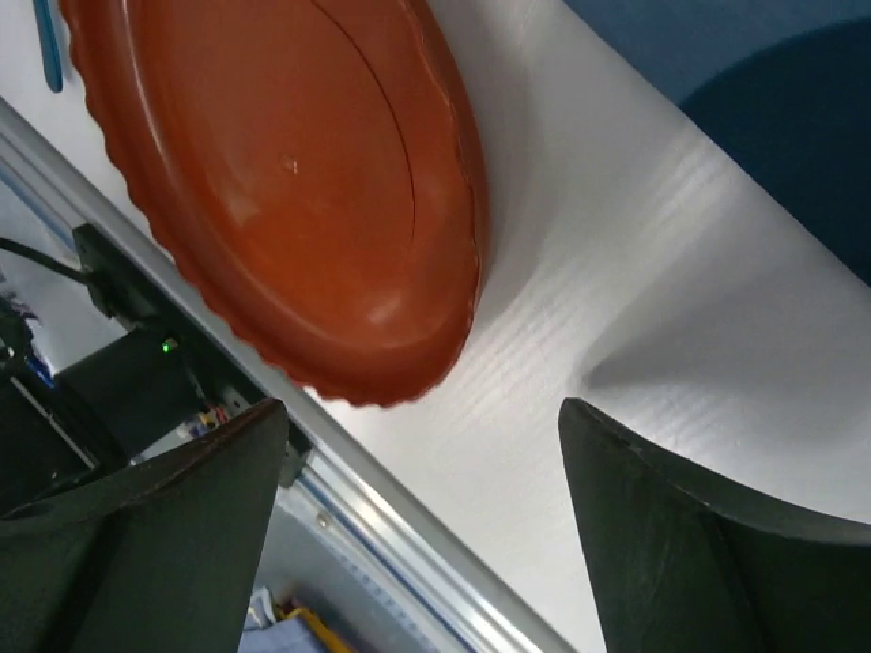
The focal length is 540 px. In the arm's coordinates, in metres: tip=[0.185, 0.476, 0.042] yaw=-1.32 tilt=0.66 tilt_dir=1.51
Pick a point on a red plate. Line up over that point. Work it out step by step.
Red plate: at (291, 139)
Where the gripper would land: (460, 366)
Offset right in the picture ≈ -0.071 m
Offset up in the picture ≈ 0.051 m
Picture right, in the arm's axes = (cos(yaw), sin(yaw)) = (cos(-1.32), sin(-1.32)) = (0.248, -0.969)
Picture up, in the arm's axes = (-sin(yaw), cos(yaw)) = (0.969, 0.248)
Move = offset right * picture right + offset up * picture up = -0.071 * (0.248, -0.969) + 0.051 * (0.969, 0.248) = (0.032, 0.081) m
Goal = tip + move = (0.185, 0.476) + (0.032, 0.081) = (0.217, 0.557) m
Distance to move = sqrt(0.032^2 + 0.081^2) = 0.087 m
Lined up to begin with (within 0.02 m)? 0.087 >= 0.02, so no
